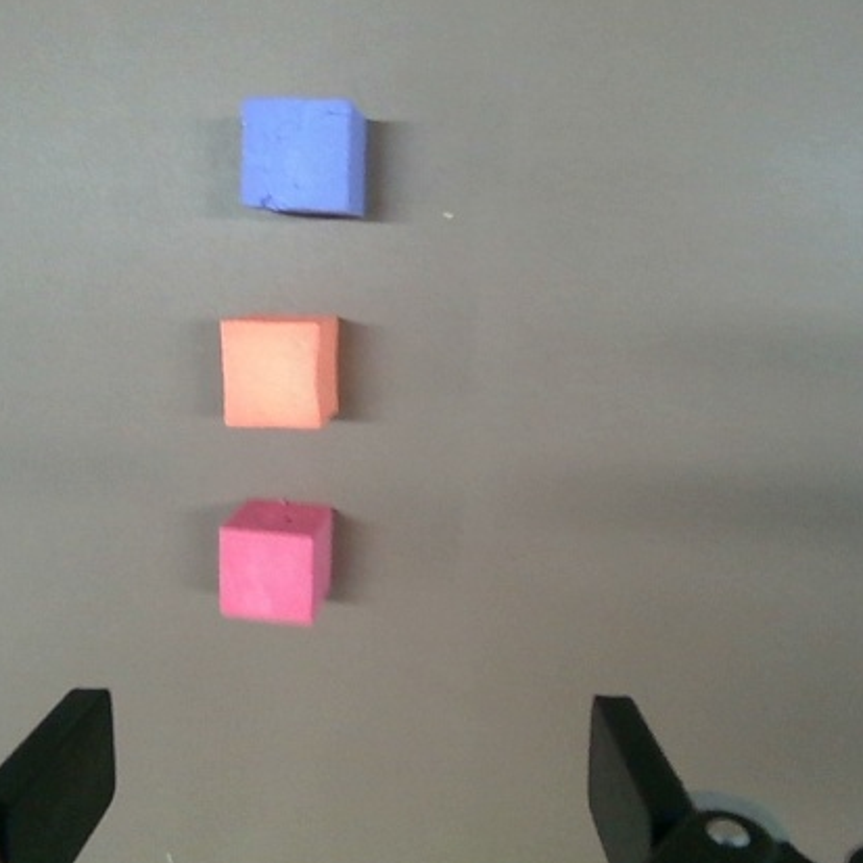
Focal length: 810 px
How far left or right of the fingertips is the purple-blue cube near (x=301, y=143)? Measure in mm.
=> left: 46mm
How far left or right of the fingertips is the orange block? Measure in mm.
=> left: 63mm
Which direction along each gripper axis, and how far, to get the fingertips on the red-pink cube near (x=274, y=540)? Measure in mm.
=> left: 70mm, down: 32mm and forward: 335mm
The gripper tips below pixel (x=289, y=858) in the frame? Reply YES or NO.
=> NO
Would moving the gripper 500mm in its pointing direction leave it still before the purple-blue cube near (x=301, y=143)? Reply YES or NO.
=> NO
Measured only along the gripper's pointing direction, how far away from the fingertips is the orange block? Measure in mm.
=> 315mm
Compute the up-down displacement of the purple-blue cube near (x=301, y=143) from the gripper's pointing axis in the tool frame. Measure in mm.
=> up: 198mm
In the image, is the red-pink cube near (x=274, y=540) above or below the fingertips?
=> above
